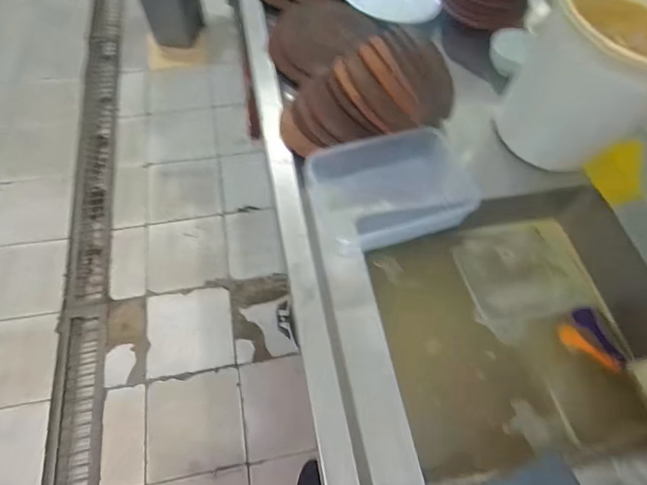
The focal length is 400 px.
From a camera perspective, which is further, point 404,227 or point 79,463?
point 79,463

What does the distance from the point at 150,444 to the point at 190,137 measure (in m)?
1.27

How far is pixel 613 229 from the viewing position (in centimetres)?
72.3

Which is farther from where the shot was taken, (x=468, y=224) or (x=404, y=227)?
(x=468, y=224)

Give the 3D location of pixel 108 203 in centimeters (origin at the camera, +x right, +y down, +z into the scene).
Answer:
(-91.2, -16.8, 166.4)

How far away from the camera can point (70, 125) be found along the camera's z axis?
178.0cm

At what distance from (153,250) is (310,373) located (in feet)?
3.82

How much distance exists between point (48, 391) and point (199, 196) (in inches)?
34.09

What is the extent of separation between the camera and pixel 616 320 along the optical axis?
0.72 metres

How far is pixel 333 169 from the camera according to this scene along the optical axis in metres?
0.70

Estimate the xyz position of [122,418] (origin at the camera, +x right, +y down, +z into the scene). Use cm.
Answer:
(-63.9, 56.0, 124.5)

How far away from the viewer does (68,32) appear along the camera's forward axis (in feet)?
6.40

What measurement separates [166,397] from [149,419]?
0.261 ft

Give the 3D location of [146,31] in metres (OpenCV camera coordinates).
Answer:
(-0.916, -1.090, 2.030)

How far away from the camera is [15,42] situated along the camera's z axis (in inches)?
74.63

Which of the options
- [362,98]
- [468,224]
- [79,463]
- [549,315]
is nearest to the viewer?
[362,98]

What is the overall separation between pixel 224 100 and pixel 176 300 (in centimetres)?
103.2

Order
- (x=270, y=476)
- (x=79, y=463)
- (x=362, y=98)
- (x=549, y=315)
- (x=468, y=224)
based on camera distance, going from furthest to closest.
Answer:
(x=79, y=463)
(x=270, y=476)
(x=468, y=224)
(x=549, y=315)
(x=362, y=98)

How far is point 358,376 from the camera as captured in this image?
0.54 m

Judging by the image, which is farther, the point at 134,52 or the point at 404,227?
the point at 134,52

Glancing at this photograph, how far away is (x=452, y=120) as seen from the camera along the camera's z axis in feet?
2.96

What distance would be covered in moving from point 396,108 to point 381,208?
0.16 m

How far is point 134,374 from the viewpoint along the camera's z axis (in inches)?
51.71
